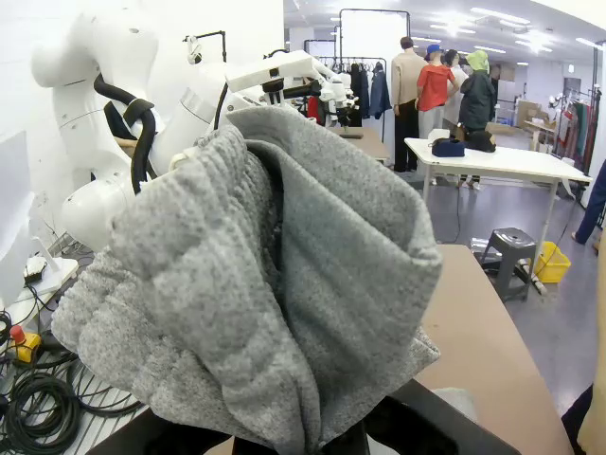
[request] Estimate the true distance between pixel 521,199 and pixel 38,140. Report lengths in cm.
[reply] roughly 486.5 cm
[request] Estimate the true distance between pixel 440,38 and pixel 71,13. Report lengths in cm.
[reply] roughly 581.4 cm
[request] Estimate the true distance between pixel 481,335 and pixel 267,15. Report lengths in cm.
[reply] roughly 393.1 cm
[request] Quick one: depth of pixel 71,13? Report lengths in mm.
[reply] roughly 1609 mm
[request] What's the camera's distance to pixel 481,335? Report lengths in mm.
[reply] roughly 546 mm
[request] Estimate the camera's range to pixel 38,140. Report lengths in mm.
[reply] roughly 2051 mm
